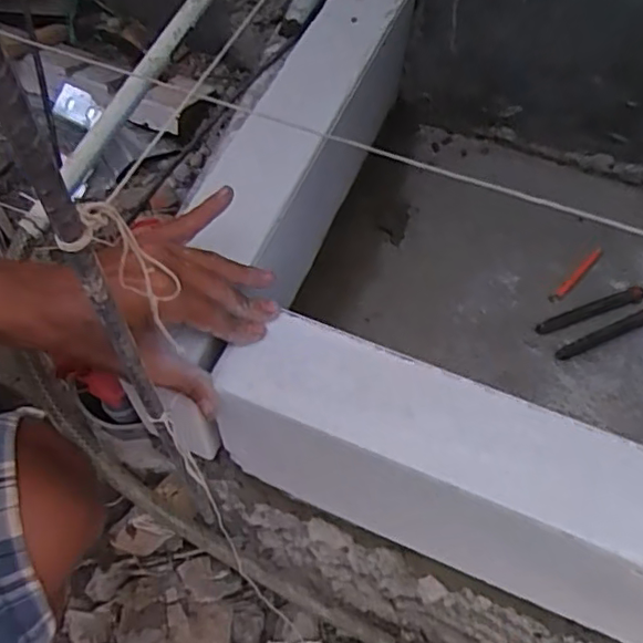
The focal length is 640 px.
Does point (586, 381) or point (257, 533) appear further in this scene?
point (257, 533)

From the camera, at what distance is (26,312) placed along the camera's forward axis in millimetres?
410

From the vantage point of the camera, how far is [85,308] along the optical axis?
1.326ft

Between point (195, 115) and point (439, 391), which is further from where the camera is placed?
point (195, 115)

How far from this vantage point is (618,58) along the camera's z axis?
700 millimetres

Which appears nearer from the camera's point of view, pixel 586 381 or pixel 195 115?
pixel 586 381

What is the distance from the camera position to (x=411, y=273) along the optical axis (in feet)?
2.489

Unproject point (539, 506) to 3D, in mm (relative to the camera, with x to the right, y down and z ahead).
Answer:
(134, 114, 408)

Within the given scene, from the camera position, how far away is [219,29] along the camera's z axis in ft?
2.811

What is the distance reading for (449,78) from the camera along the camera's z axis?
79.7 cm

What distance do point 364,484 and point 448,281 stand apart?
34.3 cm

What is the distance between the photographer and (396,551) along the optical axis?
615 mm

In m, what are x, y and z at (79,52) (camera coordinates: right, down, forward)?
(-0.340, -0.377, 0.863)

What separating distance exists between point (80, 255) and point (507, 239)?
0.613 meters

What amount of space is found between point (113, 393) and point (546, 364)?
44.9 centimetres

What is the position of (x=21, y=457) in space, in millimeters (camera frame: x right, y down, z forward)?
(-180, 82, 379)

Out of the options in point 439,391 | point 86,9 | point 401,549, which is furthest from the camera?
point 86,9

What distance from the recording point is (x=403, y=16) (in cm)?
69.3

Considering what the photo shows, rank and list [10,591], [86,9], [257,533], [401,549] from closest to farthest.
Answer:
[10,591] < [401,549] < [257,533] < [86,9]

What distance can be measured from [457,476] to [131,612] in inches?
18.73

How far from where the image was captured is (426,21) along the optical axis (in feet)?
2.489

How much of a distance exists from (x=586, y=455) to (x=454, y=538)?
147mm

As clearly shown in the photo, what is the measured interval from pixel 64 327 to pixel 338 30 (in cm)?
40.3
